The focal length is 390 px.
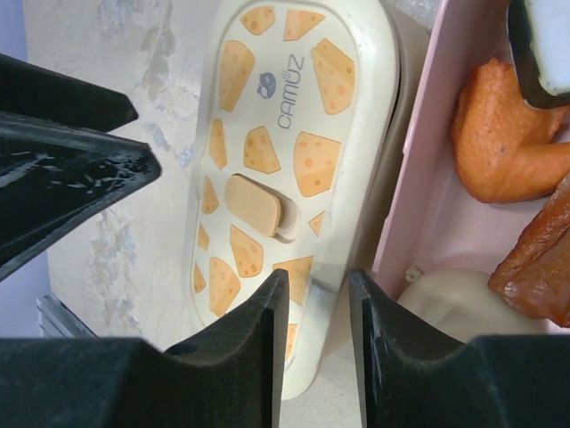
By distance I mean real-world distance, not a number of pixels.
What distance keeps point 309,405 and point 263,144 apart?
6.88 inches

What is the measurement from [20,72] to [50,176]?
0.07m

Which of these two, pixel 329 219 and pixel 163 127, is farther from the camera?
pixel 163 127

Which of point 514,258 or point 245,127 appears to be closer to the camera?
point 514,258

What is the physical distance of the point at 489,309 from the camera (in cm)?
12.6

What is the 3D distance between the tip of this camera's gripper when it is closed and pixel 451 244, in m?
0.06

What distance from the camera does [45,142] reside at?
0.12 meters

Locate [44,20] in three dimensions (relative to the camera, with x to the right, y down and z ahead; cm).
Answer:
(-24.9, -20.2, 43.1)

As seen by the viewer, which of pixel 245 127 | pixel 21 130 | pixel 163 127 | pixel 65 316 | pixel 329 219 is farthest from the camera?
pixel 65 316

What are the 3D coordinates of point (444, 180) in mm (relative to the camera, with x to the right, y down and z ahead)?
(67, -14, 156)

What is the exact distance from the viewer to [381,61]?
0.12 meters

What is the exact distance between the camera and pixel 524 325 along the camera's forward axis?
0.12 m

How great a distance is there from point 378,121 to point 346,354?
0.478 ft

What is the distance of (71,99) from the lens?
6.73 inches

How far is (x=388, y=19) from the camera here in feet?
0.38

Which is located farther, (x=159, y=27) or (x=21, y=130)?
(x=159, y=27)

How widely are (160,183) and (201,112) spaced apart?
15.3 centimetres

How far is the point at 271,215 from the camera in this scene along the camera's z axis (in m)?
0.16

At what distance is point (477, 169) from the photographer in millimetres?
127

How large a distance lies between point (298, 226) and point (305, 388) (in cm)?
6.9

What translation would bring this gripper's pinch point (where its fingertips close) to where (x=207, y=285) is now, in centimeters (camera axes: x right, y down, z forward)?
(-5.2, 0.8, 5.2)

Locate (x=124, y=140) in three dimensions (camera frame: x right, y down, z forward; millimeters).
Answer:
(-51, -24, 130)

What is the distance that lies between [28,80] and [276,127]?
0.326ft

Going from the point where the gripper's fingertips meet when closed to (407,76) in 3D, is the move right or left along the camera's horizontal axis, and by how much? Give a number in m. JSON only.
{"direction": "right", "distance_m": 0.026}

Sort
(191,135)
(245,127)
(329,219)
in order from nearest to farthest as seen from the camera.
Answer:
1. (329,219)
2. (245,127)
3. (191,135)

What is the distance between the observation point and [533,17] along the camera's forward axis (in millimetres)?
99

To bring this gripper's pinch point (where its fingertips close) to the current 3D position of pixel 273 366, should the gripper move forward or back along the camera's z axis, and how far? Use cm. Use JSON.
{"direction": "back", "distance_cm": 4.8}
